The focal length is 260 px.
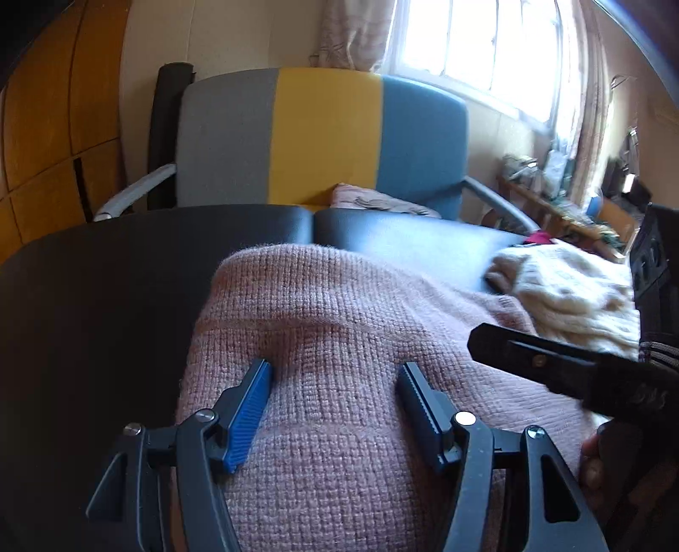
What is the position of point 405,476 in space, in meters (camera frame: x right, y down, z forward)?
(0.024, 0.062, 0.074)

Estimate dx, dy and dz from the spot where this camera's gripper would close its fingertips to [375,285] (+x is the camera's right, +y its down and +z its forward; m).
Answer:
(0.023, -0.041, 0.024)

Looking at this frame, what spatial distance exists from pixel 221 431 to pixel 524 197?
165.8 centimetres

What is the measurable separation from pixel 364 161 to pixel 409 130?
216 millimetres

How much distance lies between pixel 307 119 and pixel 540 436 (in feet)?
3.139

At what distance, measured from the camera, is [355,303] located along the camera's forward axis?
0.451 ft

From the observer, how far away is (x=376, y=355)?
0.117 m

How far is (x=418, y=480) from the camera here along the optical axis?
0.237 feet

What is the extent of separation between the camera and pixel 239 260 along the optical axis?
0.153 meters

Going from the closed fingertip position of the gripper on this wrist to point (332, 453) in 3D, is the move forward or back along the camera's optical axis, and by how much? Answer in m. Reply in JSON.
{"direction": "back", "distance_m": 0.051}

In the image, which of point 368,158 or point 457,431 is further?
point 368,158

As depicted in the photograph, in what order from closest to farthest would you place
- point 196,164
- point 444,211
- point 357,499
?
point 357,499, point 196,164, point 444,211

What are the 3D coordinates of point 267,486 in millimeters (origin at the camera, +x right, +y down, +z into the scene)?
(-22, 62, 68)

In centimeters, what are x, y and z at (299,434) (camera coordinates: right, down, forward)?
(-1.3, 5.0, 8.5)

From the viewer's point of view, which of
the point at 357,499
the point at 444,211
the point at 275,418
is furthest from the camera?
the point at 444,211

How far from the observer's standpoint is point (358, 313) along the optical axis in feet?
0.435

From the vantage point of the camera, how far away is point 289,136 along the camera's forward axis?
0.768 metres

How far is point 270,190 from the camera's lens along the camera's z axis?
85.1 cm

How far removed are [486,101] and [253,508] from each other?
1.671 meters

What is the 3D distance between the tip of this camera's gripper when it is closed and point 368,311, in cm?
3.3

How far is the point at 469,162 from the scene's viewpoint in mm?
1136

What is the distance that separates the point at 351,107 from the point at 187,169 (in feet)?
2.034

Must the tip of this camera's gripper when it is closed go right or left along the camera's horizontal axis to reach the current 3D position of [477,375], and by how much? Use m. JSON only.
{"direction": "right", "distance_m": 0.073}

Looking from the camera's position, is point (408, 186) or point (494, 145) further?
point (494, 145)

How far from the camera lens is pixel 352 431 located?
8.7 centimetres

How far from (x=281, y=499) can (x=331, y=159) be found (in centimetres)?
92.9

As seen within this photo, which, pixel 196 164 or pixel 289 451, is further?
pixel 196 164
